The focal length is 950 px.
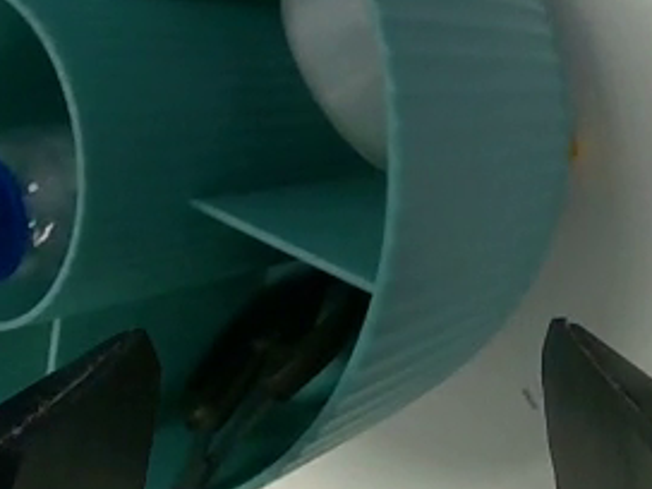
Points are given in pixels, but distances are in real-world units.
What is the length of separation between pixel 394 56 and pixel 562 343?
0.050m

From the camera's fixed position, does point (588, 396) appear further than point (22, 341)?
No

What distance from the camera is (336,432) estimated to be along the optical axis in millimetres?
171

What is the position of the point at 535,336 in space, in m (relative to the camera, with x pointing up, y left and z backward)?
(-0.023, -0.053, -0.237)

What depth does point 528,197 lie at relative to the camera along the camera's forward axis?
183 mm

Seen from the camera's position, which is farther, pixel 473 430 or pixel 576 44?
pixel 473 430

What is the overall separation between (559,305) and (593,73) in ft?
0.187

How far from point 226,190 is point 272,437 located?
1.97 inches

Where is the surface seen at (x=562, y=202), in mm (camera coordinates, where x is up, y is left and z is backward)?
(9, -52, -205)

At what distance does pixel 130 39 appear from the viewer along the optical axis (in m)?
0.166

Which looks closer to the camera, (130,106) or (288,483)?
(130,106)

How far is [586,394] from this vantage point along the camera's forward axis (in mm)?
117

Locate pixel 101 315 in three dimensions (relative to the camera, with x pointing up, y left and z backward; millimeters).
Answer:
(-14, 44, -188)

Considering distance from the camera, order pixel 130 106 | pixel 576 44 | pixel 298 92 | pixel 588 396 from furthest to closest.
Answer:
pixel 576 44, pixel 298 92, pixel 130 106, pixel 588 396

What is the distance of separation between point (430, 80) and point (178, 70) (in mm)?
47

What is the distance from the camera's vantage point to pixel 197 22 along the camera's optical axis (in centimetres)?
18.2

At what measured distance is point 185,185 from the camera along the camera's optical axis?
168 millimetres

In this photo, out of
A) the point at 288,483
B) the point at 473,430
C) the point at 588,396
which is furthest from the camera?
the point at 288,483

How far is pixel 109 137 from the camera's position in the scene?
154 millimetres

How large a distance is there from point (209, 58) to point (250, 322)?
0.201 feet

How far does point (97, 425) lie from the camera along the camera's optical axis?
0.119 meters

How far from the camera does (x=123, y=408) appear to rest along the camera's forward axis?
13.1 cm

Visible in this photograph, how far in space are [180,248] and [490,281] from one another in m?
0.059
